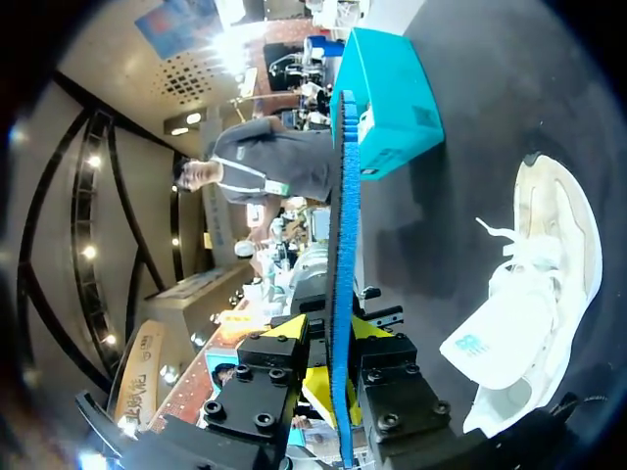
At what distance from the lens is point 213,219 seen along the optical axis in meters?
6.320

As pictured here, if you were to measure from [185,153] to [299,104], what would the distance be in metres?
3.977

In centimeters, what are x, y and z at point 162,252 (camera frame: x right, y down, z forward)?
(-506.6, 34.4, 482.0)

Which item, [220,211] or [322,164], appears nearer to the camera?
[322,164]

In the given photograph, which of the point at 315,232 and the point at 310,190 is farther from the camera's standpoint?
the point at 315,232

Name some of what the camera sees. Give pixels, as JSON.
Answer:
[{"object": "shoe", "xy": [530, 294]}, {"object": "insole", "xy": [340, 244]}]

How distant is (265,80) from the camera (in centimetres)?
463.7

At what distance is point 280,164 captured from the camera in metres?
1.019

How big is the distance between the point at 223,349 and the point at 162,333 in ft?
14.146

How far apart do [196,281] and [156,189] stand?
326.1cm

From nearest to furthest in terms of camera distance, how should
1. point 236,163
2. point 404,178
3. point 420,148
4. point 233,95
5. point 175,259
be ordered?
1. point 420,148
2. point 404,178
3. point 236,163
4. point 233,95
5. point 175,259

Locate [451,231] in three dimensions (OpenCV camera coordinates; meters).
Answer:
(0.221, -0.017, 0.322)

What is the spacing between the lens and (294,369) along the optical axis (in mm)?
67

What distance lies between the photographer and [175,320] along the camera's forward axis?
387.1 cm

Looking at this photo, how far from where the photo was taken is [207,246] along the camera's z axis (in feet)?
22.356

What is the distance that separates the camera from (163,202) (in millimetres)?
4790

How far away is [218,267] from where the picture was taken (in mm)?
6893

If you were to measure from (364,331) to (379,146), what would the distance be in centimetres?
35.7
